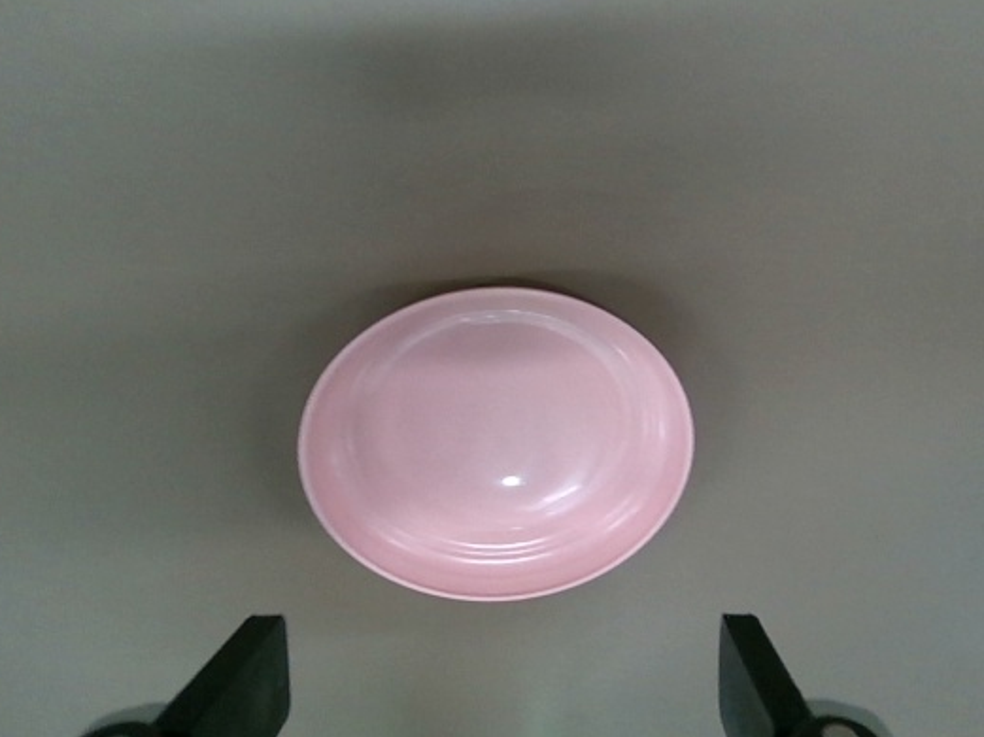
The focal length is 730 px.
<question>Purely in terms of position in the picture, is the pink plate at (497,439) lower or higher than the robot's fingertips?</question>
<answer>higher</answer>
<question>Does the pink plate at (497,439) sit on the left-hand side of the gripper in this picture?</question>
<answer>yes</answer>
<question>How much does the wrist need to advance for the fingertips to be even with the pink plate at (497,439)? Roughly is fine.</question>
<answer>23 cm</answer>
